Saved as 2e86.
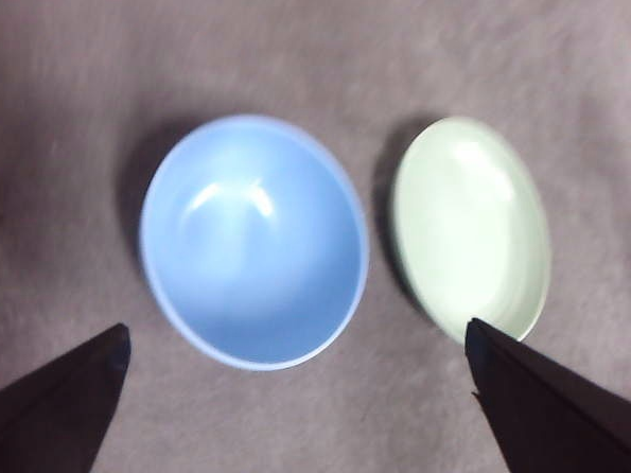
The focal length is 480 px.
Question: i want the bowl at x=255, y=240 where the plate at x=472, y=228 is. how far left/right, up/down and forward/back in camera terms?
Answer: 0.187 meters right / 0.005 meters up / 0.126 meters forward

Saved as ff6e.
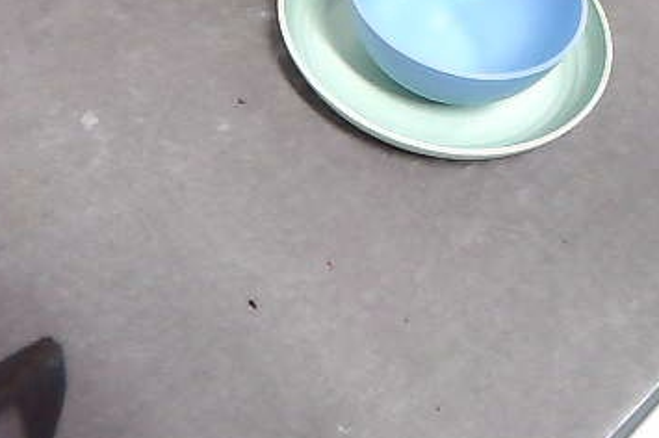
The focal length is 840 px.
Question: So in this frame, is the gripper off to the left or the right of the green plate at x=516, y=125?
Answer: Left

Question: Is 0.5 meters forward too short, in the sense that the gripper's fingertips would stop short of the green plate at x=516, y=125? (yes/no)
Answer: No

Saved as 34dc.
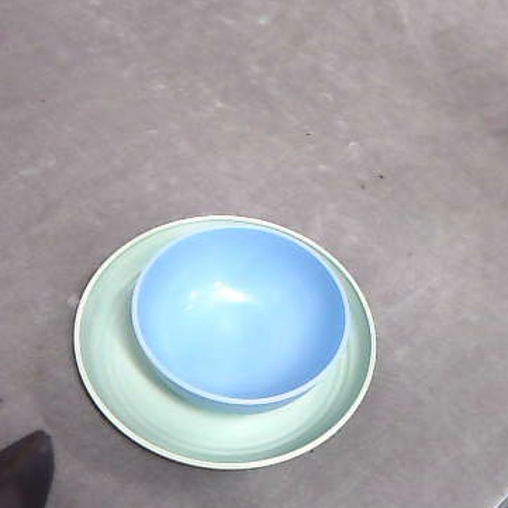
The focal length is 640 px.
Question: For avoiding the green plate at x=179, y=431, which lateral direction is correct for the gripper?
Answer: Right

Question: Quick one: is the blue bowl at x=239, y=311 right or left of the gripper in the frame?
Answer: Left

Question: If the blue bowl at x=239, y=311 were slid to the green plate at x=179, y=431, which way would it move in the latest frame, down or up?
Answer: Down

